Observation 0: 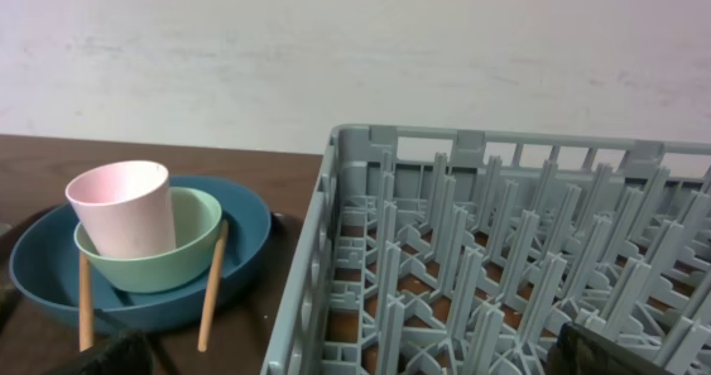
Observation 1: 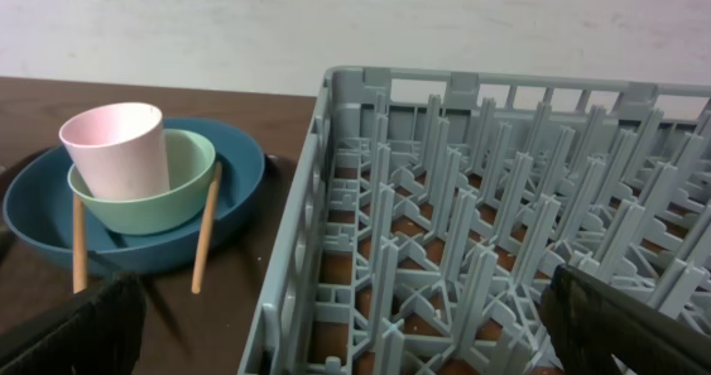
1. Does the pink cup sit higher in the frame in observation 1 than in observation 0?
yes
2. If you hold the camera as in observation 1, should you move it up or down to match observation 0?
up
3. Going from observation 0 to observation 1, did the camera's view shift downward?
yes
